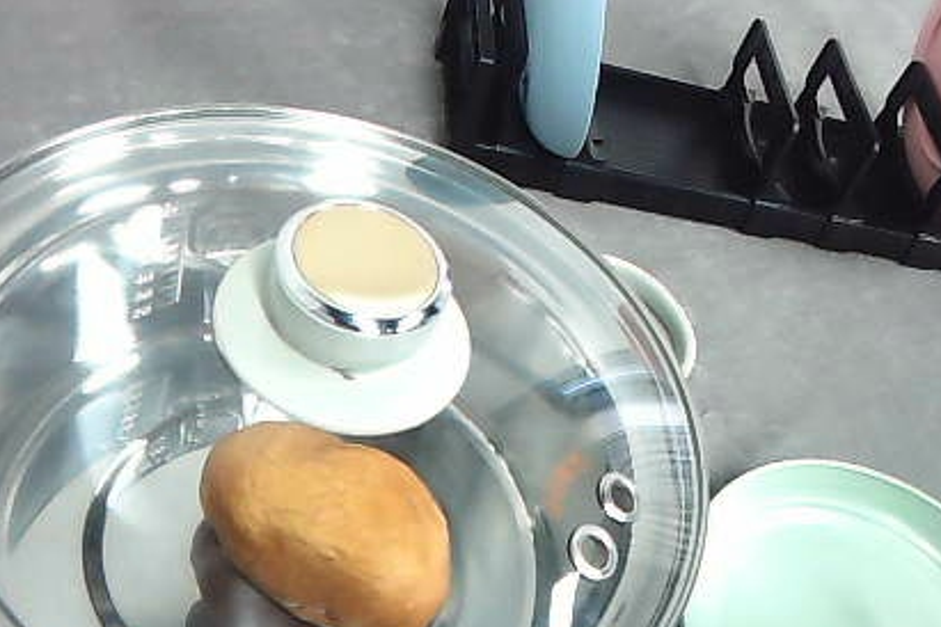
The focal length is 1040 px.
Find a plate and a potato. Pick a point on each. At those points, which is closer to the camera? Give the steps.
Plate: pixel (829, 557), depth ≈ 52.2 cm
Potato: pixel (326, 522), depth ≈ 32.9 cm
Depths: 32.9 < 52.2
Answer: potato
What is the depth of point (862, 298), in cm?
65.5
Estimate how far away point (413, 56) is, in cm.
66.6
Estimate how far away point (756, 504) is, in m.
0.513
